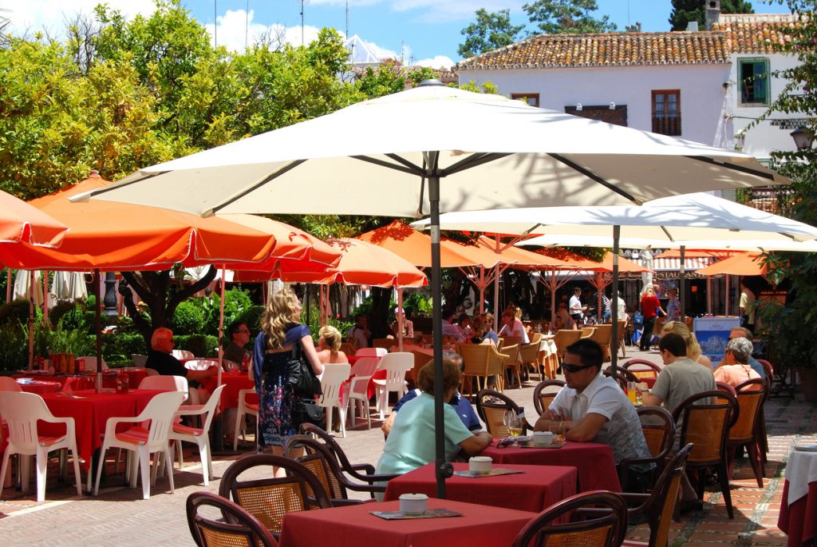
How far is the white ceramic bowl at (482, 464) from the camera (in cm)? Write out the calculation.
Opposite edges: (468, 464), (492, 464)
Actual size ≈ 12.2 cm
Size in pixels = 492 − 468 = 24 px
Focal length ≈ 1050 px
Distance from the camera = focal length × actual size / size in pixels = 1050 × 12.2 / 24 = 533.8 cm
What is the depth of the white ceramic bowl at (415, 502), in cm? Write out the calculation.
Opposite edges: (399, 504), (428, 504)
Actual size ≈ 11.9 cm
Size in pixels = 428 − 399 = 29 px
Distance from the camera = focal length × actual size / size in pixels = 1050 × 11.9 / 29 = 430.9 cm
